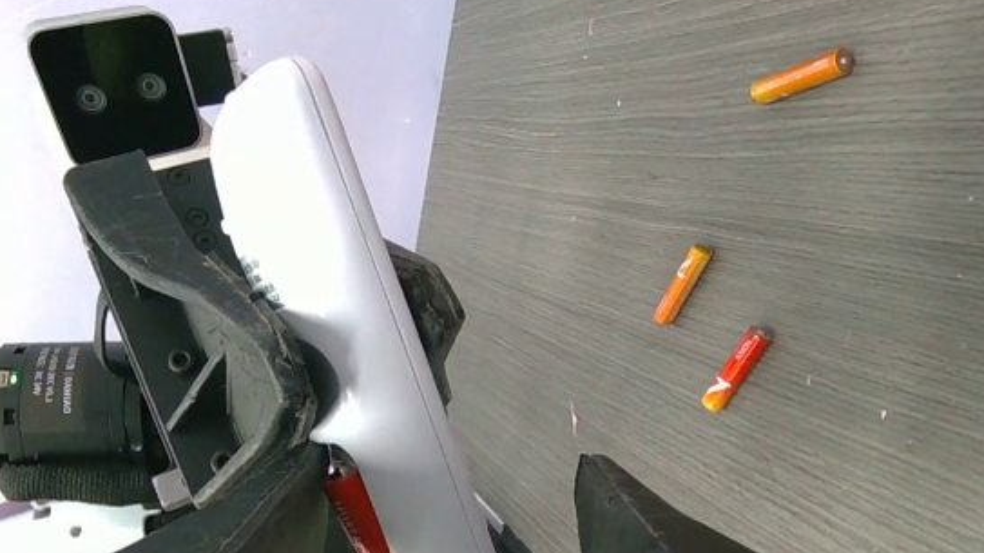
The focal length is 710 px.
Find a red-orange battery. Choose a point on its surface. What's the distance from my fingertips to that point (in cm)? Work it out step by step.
Where the fingertips would meet: pixel (451, 464), depth: about 14.9 cm
Red-orange battery: pixel (754, 343), depth: about 30.0 cm
Forward = object depth - fingertip depth = 30.0 - 14.9 = 15.1 cm
Right of the fingertips: about 12.6 cm
Down from the fingertips: about -3.3 cm
Total distance = sqrt(forward^2 + right^2 + down^2) = sqrt(15.1^2 + 12.6^2 + (-3.3)^2) = 19.9 cm
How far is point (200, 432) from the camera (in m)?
0.180
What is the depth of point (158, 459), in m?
0.268
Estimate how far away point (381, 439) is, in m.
0.128
